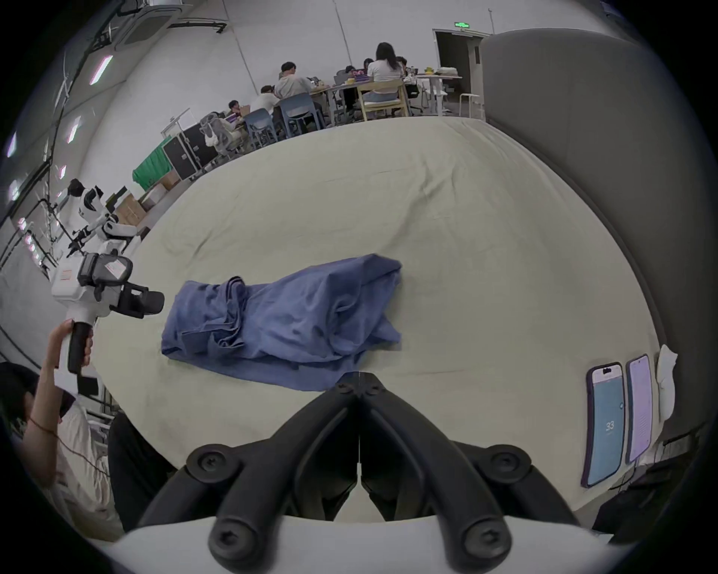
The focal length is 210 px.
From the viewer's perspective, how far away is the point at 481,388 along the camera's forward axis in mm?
189

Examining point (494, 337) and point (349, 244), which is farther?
point (349, 244)

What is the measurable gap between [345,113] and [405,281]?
14.157 ft

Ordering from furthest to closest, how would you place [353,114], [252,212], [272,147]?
[353,114], [272,147], [252,212]

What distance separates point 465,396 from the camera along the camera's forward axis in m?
0.188

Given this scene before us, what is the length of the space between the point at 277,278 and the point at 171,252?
0.551 m

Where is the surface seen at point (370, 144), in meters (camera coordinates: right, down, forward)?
(0.041, -0.520, 0.663)

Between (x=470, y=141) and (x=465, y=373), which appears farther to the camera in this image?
(x=470, y=141)

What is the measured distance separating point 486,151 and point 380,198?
0.454 meters

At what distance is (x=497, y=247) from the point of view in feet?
0.958

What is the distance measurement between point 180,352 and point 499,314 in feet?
1.542

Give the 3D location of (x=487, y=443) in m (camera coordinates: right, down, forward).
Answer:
(0.132, 0.159, 0.153)

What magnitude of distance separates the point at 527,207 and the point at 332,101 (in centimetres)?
374.9

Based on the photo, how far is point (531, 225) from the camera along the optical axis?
11.92 inches

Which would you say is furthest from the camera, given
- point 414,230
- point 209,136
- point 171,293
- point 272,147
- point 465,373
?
point 209,136

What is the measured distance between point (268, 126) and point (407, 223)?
3.605 m

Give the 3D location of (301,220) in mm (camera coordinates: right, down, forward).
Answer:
(-123, -144, 433)

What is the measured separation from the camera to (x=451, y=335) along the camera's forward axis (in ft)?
0.759

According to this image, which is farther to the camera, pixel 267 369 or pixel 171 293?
pixel 171 293

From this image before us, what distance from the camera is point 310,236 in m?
0.392

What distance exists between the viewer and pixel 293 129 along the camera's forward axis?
2.557 m

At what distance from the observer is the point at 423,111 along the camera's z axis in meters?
2.966

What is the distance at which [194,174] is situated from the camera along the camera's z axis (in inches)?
143.21
